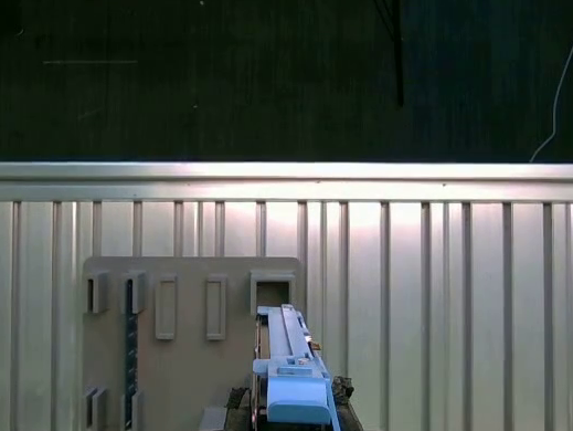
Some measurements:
The camera sees the blue bracket near (301,418) at a depth of 12.6cm.
Going straight from pixel (53,179) to the blue bracket near (301,418) covers 37.6cm.
Looking through the camera, pixel (425,126) is about 125.2cm away.
Pixel (171,66) lies at a distance from pixel (543,228) of about 106.5cm.
The camera depth at pixel (532,32) is 128.8cm.
Pixel (103,379) sits 39.6cm from the camera.
Between pixel (543,228) and pixel (171,66), the more distant from the lens is pixel (171,66).
Taking depth into account, pixel (438,213) and pixel (425,126) are 88.9cm apart.
